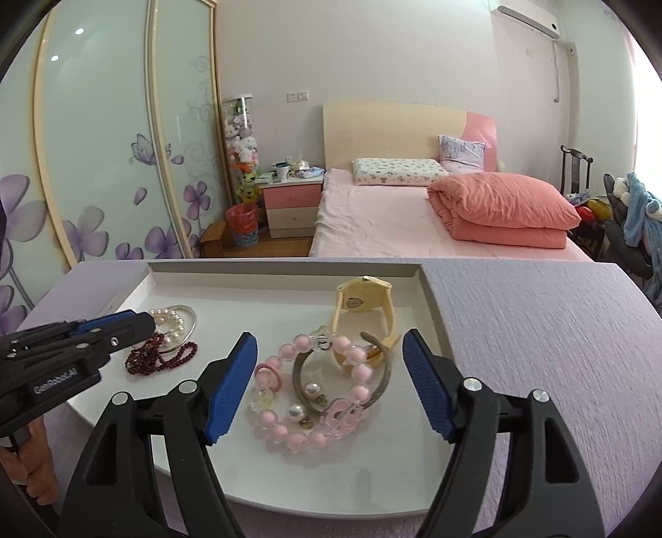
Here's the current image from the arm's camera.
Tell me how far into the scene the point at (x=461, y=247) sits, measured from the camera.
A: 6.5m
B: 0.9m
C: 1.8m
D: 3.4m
B

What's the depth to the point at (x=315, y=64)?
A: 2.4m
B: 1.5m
B

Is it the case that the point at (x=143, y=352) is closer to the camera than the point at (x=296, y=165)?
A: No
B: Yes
B

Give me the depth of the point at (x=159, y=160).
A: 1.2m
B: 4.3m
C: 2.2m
A

